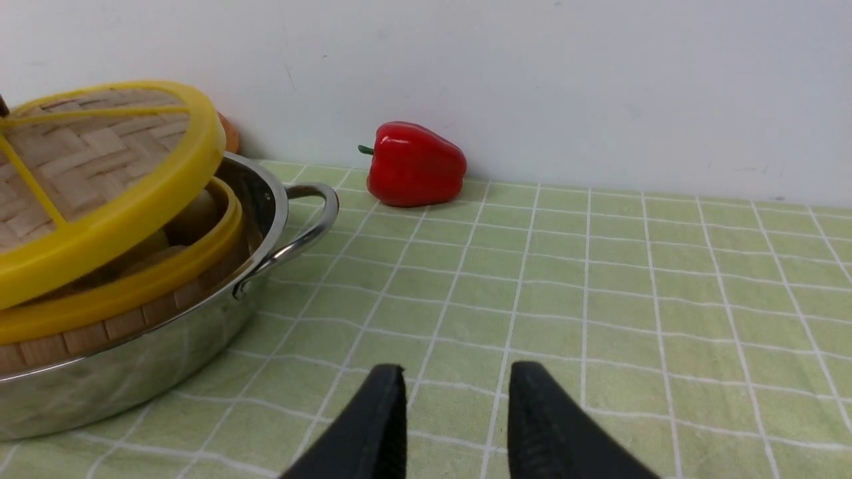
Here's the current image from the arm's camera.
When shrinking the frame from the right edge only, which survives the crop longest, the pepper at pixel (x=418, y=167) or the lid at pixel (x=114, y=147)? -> the lid
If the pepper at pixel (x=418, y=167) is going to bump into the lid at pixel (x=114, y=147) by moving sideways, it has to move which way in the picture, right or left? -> left
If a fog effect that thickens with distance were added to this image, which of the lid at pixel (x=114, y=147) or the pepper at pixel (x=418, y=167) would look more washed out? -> the pepper
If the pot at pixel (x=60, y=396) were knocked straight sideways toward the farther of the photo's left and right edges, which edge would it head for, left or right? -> right
